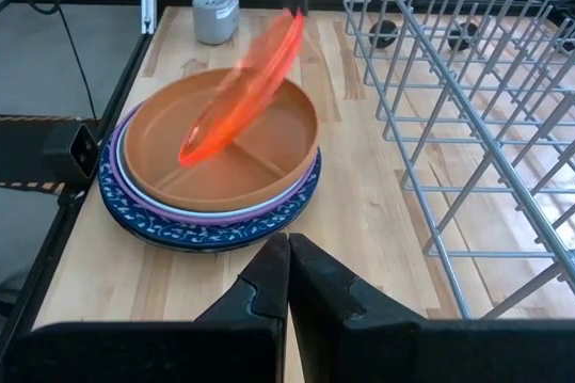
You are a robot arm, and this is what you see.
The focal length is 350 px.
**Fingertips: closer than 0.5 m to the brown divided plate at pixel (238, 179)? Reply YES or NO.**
YES

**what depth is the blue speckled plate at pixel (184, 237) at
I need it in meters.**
0.277 m

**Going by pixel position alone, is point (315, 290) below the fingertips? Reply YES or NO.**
YES

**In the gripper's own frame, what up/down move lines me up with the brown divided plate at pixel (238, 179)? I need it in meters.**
down by 0.044 m

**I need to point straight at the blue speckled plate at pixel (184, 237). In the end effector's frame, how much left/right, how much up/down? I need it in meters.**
left by 0.075 m; down by 0.077 m

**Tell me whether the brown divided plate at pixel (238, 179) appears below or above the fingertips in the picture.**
above

